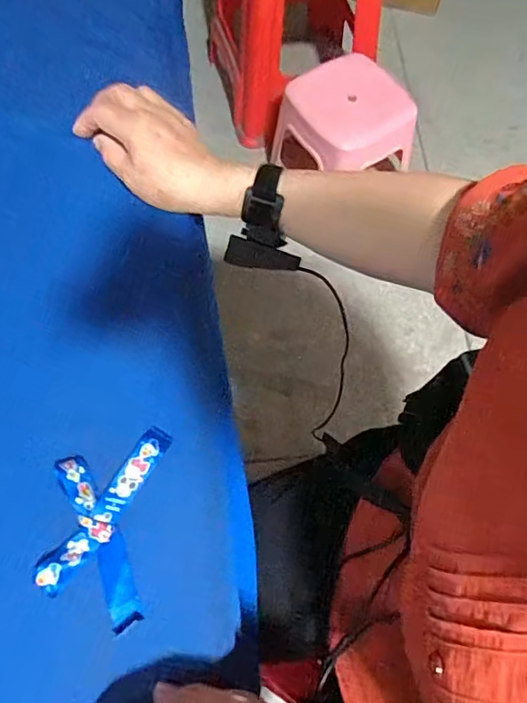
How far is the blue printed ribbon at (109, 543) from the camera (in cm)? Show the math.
Endpoints: (149, 429), (119, 634)
Physical span ≈ 15.0 cm
Span in pixels = √((149 − 119)² + (634 − 429)²) = 207 px
Focal length ≈ 530 px
Depth = focal length × physical span / span in pixels = 530 × 15.0 / 207 = 38.4 cm
